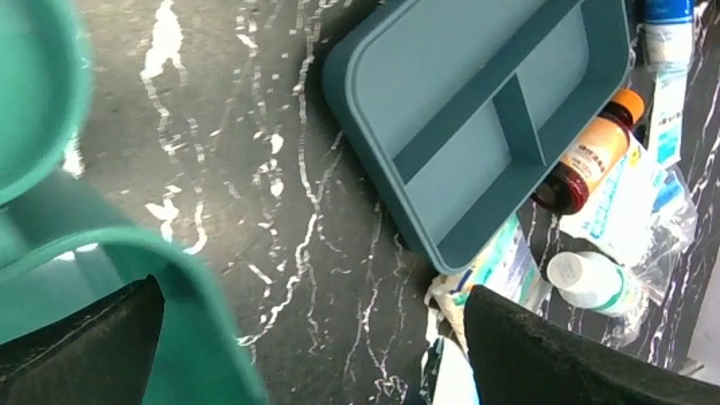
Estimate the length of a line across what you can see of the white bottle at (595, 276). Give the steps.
Actual span ~ 4.3 cm
Endpoints: (587, 308), (602, 255)
Span in the image = sqrt((602 - 587)**2 + (308 - 255)**2) = 55 px
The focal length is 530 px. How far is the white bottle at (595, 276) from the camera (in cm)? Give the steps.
Depth = focal length * actual span / span in the image = 530 * 4.3 / 55 = 41.4 cm
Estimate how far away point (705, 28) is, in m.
0.475
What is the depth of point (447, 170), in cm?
32.1
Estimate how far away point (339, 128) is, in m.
0.270
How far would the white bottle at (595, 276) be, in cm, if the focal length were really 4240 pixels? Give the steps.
Depth = focal length * actual span / span in the image = 4240 * 4.3 / 55 = 331.5 cm
